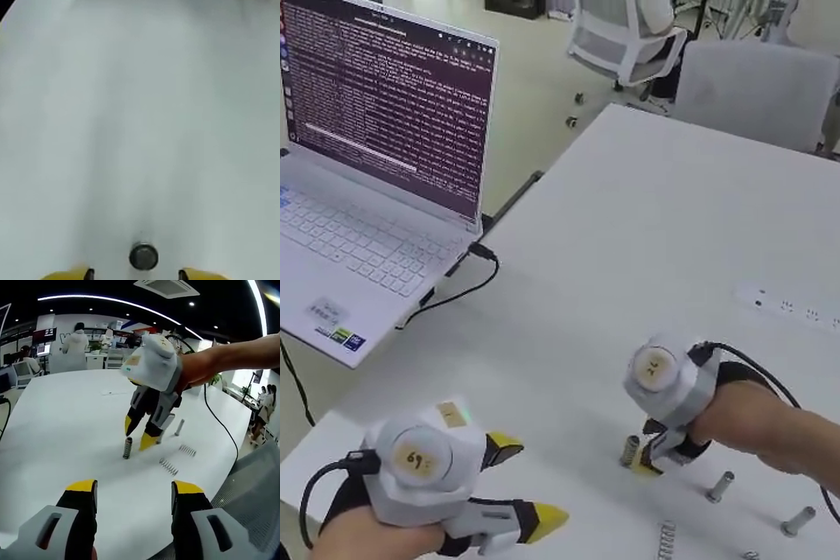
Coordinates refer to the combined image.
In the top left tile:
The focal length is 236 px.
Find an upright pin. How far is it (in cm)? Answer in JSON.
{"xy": [143, 257], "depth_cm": 11.3}
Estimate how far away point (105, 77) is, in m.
0.211
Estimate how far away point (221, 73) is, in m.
0.214
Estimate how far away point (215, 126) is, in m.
0.197
